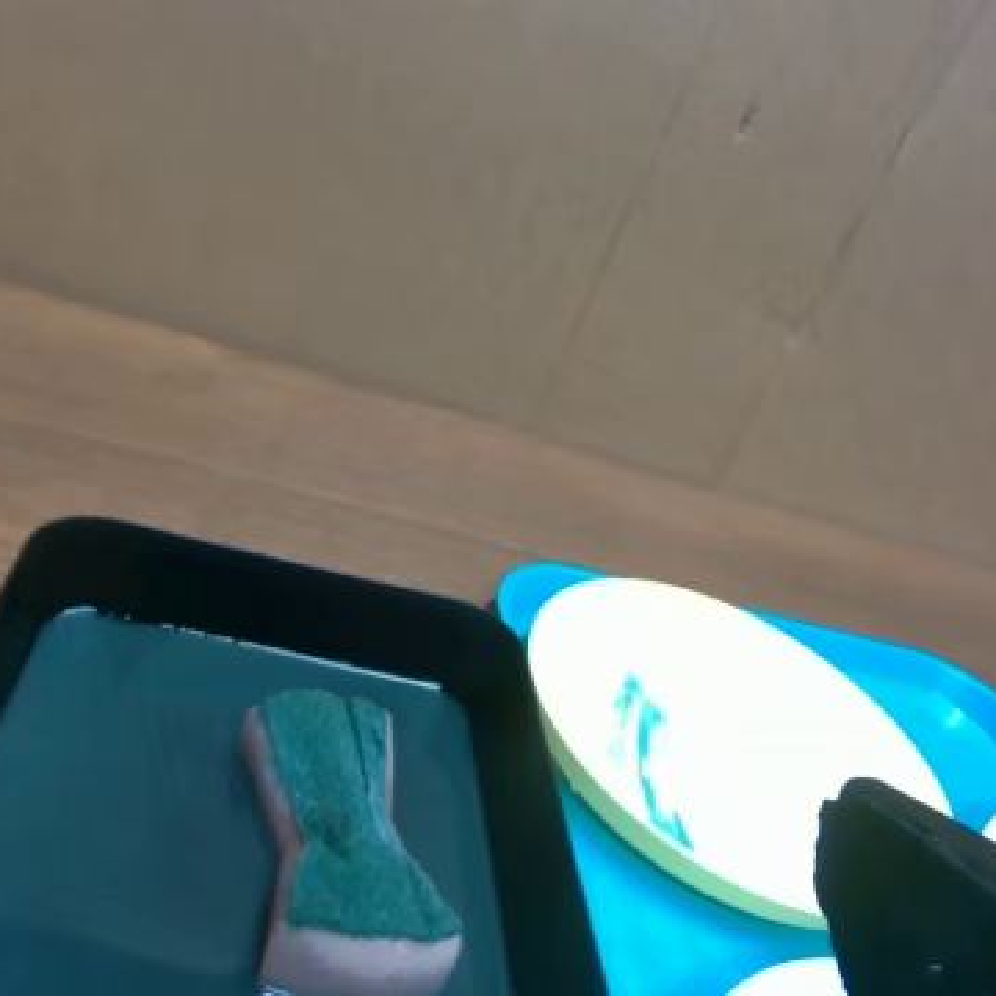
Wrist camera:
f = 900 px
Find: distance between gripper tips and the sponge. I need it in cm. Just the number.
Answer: 16.9
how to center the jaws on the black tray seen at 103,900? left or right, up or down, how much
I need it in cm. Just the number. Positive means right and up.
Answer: -7.9, -13.8
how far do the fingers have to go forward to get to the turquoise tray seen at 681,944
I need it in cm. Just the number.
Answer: 13.3
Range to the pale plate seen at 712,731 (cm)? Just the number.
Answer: 39.9
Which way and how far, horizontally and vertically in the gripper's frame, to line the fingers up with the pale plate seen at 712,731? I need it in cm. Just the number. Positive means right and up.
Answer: 14.4, -19.5
